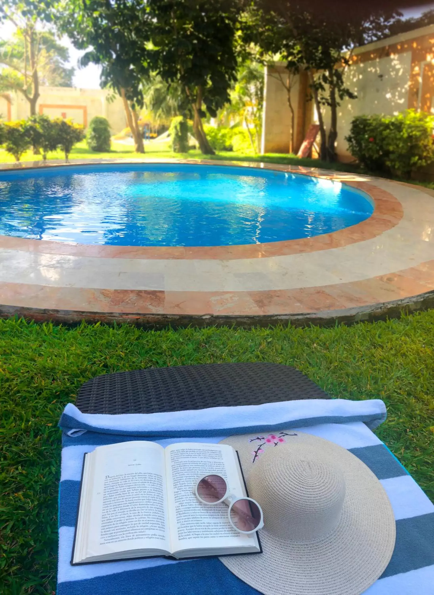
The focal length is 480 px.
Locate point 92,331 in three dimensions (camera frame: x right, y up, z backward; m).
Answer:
(-0.71, -0.19, -2.69)

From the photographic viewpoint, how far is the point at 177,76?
13.3 meters

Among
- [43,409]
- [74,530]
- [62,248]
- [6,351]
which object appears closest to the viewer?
[74,530]

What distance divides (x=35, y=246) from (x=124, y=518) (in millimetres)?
3553

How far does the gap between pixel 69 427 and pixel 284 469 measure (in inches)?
29.8

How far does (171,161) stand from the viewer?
40.9 ft

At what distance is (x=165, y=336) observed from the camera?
269 centimetres

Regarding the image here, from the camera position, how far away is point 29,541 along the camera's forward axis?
146 cm

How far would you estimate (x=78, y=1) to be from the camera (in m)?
13.0

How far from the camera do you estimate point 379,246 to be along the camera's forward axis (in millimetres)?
4402

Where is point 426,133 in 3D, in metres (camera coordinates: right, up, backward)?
(3.85, 3.02, -8.75)

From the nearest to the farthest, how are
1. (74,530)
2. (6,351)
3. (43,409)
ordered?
(74,530) → (43,409) → (6,351)

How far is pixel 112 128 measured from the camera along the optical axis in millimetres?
29219

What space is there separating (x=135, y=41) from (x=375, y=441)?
1335cm

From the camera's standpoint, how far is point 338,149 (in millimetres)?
14164

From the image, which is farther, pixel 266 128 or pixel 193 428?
pixel 266 128

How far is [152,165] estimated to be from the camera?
12195 millimetres

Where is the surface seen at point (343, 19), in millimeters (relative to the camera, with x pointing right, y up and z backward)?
(3182, 6989, -11945)

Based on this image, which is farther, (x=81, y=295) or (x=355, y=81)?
(x=355, y=81)

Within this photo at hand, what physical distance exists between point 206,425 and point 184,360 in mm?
892

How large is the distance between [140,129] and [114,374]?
1861 cm

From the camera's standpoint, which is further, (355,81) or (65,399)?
(355,81)

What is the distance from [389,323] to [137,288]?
1631 mm
